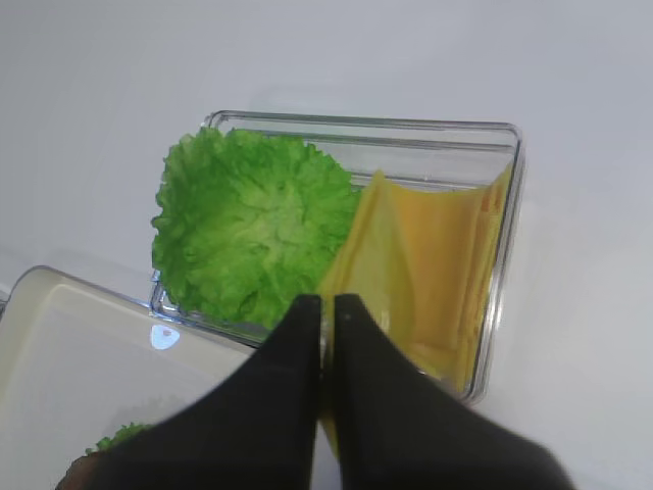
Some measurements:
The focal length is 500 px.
The camera is separated from pixel [563, 236] by 0.284 m.
The camera is separated from pixel [171, 205] by 0.286 m.
The camera is separated from pixel [513, 270] by 0.289 m.
